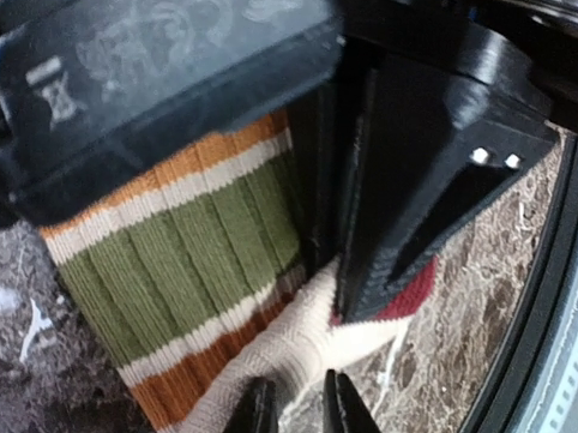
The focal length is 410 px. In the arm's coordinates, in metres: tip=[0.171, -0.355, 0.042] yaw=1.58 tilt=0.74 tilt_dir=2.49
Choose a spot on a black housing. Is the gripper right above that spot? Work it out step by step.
Black housing: pixel (158, 41)
Spot straight below the gripper: (283, 378)
Gap right in the picture: about -0.041 m
Gap up in the picture: about 0.056 m
Picture right, in the arm's axes = (cos(yaw), sin(yaw)) = (cos(1.58), sin(1.58)) = (-0.009, 1.000)
Picture up, in the arm's axes = (-sin(yaw), cos(yaw)) = (-1.000, -0.009)
Move = gap right * picture right + gap up * picture up = -0.041 * (-0.009, 1.000) + 0.056 * (-1.000, -0.009) = (-0.056, -0.042) m
New position = tip + move = (0.171, -0.355) + (-0.056, -0.042) = (0.115, -0.397) m
Distance to move = sqrt((-0.056)^2 + (-0.042)^2) = 0.070 m
Lined up (within 0.02 m)? 0.070 >= 0.02, so no
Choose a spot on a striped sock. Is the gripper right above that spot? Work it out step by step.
Striped sock: pixel (187, 257)
Spot straight below the gripper: (283, 378)
Gap right in the picture: about -0.021 m
Gap up in the picture: about 0.032 m
Picture right, in the arm's axes = (cos(yaw), sin(yaw)) = (cos(1.58), sin(1.58)) = (-0.009, 1.000)
Picture up, in the arm's axes = (-sin(yaw), cos(yaw)) = (-1.000, -0.009)
Move = gap right * picture right + gap up * picture up = -0.021 * (-0.009, 1.000) + 0.032 * (-1.000, -0.009) = (-0.032, -0.021) m
New position = tip + move = (0.171, -0.355) + (-0.032, -0.021) = (0.139, -0.376) m
Distance to move = sqrt((-0.032)^2 + (-0.021)^2) = 0.038 m
Lined up (within 0.02 m)? 0.038 >= 0.02, so no
